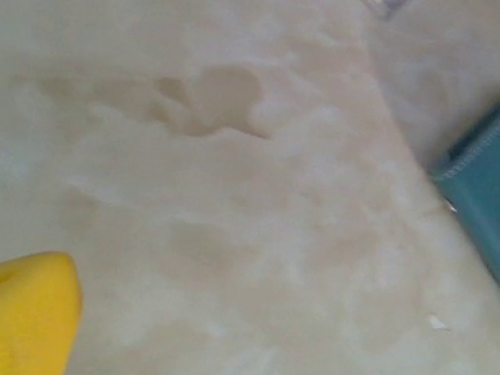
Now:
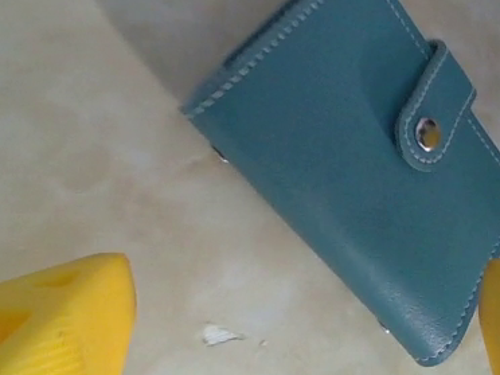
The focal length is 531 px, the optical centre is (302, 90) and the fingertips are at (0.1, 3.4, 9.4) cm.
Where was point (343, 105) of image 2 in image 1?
out of view
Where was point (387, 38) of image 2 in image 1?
out of view
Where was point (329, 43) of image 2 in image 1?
out of view
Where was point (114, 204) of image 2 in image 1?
[391, 226]
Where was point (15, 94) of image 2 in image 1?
[351, 152]
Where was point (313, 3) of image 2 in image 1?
out of view
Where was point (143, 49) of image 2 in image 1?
[407, 136]
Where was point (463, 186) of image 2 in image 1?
out of view
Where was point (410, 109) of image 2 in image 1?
out of view
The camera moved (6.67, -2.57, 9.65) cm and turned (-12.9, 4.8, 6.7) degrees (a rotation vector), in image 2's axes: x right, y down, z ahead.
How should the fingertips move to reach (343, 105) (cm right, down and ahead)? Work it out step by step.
Match in image 1: out of view, so can't triangulate
Depth by eye ≈ 14.6 cm
Right of the camera = (x - centre x) × depth / focal length = (343 - 302) × 14.6 / 531 = 1.1 cm
Down from the camera = (y - centre y) × depth / focal length = (105 - 90) × 14.6 / 531 = 0.4 cm
From the fingertips = (right, down, depth) - fingertips = (1.1, 0.4, 14.6) - (0.1, 3.4, 9.4) = (1.0, -3.0, 5.2) cm
Is that point where the fingertips would close? no
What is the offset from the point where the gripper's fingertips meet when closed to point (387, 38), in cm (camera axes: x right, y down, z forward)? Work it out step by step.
Match in image 1: out of view, so can't triangulate
Depth by eye ≈ 16.0 cm
Right of the camera = (x - centre x) × depth / focal length = (387 - 302) × 16.0 / 531 = 2.6 cm
Down from the camera = (y - centre y) × depth / focal length = (38 - 90) × 16.0 / 531 = -1.6 cm
From the fingertips = (right, down, depth) - fingertips = (2.6, -1.6, 16.0) - (0.1, 3.4, 9.4) = (2.5, -5.0, 6.6) cm
Is that point where the fingertips would close? no
